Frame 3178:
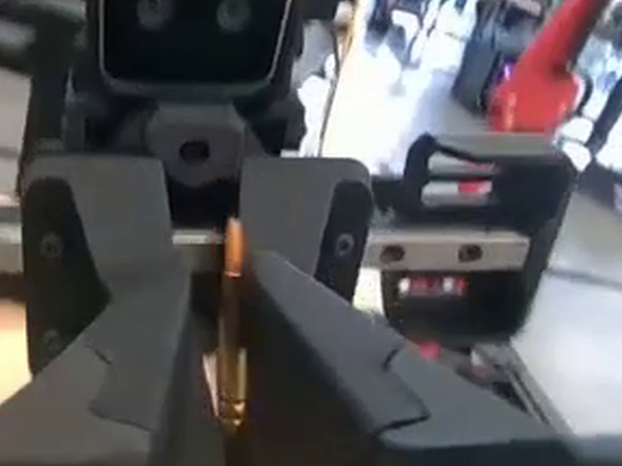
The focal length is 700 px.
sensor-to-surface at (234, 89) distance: 177 millimeters.
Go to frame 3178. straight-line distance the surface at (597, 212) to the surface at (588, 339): 1528 millimeters.
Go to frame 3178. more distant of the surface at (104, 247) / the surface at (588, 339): The surface at (588, 339).
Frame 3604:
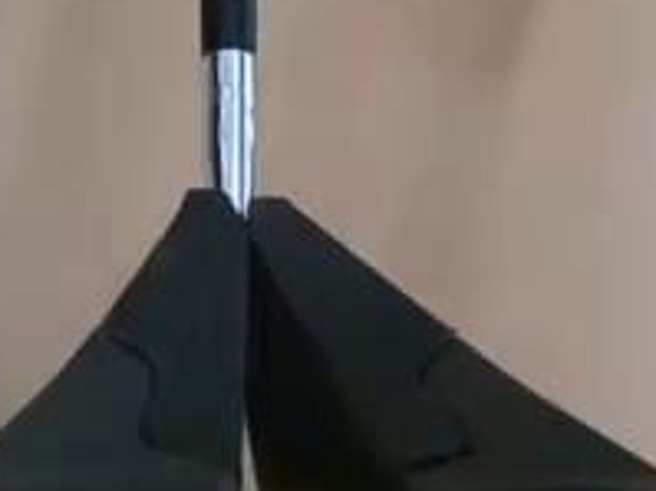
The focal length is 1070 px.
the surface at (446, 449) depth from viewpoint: 64 millimeters.
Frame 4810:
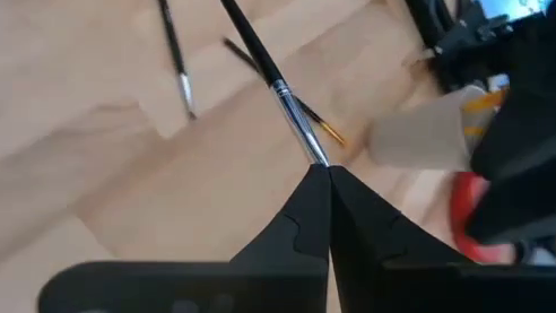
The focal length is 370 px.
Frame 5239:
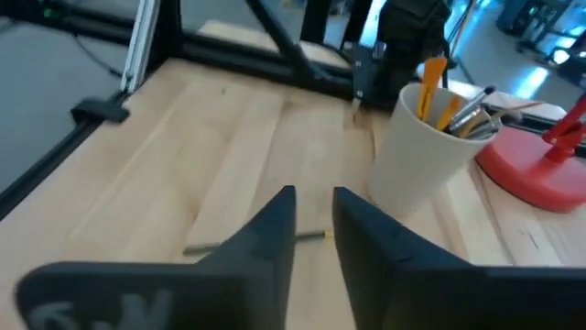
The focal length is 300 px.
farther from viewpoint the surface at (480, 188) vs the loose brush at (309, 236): The surface at (480, 188).
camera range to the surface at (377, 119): 455 millimeters.
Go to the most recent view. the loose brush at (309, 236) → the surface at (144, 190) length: 168 millimeters.
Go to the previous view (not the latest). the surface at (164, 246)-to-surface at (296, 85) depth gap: 92 millimeters.
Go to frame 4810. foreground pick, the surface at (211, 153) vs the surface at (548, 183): The surface at (548, 183).
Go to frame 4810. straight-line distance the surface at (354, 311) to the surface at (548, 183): 119 millimeters.
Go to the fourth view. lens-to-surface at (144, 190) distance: 290 millimeters.
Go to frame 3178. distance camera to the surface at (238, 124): 168 millimeters.
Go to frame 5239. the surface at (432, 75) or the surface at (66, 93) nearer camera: The surface at (432, 75).
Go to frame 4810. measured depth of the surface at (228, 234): 314 millimeters.
